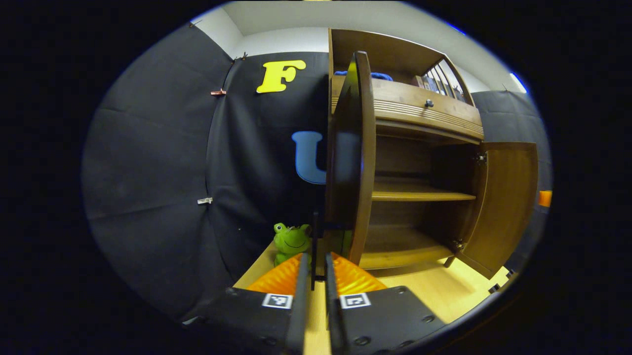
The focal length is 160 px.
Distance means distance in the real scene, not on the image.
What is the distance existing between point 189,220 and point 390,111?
970 millimetres

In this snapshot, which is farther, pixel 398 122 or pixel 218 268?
pixel 218 268

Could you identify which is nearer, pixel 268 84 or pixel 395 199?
pixel 395 199

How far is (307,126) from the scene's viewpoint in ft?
2.618

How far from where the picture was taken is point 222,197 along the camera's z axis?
0.795m

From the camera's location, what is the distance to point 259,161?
0.823m

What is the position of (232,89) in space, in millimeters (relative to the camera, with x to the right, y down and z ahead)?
(-519, -650, 731)

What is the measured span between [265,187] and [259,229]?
1.037 ft

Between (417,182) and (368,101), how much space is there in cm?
71.7

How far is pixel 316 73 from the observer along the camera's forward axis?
2.555ft

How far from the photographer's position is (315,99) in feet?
2.565

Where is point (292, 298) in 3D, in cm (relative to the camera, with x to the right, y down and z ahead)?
(-1.2, 7.0, 6.0)

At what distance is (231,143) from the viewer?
30.95 inches

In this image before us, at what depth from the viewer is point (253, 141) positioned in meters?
0.802

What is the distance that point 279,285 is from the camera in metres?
0.076

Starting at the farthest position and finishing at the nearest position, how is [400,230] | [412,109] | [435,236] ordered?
[400,230] → [435,236] → [412,109]

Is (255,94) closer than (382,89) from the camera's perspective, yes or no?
No

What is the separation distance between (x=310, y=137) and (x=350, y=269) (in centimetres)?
77.4

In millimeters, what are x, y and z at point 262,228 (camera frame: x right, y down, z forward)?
(-325, 339, 906)

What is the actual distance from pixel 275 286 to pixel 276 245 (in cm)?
48.6

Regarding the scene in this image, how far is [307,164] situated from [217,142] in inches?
21.16

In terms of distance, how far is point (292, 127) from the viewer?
2.635 ft

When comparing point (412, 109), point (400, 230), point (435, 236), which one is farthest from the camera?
point (400, 230)
